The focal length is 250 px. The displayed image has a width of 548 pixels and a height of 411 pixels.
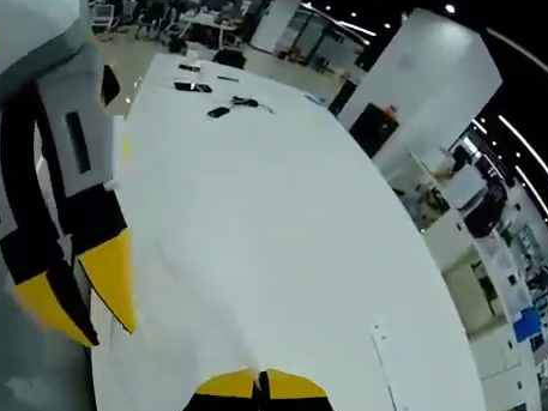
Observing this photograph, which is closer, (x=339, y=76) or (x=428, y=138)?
(x=428, y=138)

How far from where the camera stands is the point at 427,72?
2.273 m

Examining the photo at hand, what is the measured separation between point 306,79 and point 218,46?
6.526ft

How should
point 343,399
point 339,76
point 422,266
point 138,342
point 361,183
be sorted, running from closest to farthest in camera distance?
1. point 138,342
2. point 343,399
3. point 422,266
4. point 361,183
5. point 339,76

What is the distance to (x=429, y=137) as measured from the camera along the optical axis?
255.6 cm

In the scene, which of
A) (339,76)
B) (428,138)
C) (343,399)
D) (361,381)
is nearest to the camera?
(343,399)

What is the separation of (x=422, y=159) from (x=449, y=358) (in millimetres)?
2316

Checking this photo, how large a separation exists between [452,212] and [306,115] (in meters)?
1.697

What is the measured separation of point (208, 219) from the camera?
0.526 m

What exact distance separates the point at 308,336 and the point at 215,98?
0.952m

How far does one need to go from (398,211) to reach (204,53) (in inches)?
180.43

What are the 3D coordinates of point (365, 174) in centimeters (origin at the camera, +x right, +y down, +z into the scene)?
(42.9, -15.7, 114.6)

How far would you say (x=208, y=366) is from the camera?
1.053 feet

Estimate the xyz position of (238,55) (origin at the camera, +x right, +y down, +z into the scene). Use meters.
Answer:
(-0.607, -2.833, 4.114)

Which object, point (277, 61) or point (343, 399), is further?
point (277, 61)

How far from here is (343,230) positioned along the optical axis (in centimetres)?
73.5

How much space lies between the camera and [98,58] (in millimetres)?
72

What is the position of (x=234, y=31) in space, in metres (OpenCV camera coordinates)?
(-0.744, -3.740, 4.413)

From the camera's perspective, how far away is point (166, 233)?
0.454 metres

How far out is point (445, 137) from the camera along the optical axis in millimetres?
2606

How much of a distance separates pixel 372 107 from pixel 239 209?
8.441ft

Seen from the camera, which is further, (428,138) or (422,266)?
(428,138)

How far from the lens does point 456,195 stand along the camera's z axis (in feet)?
6.646
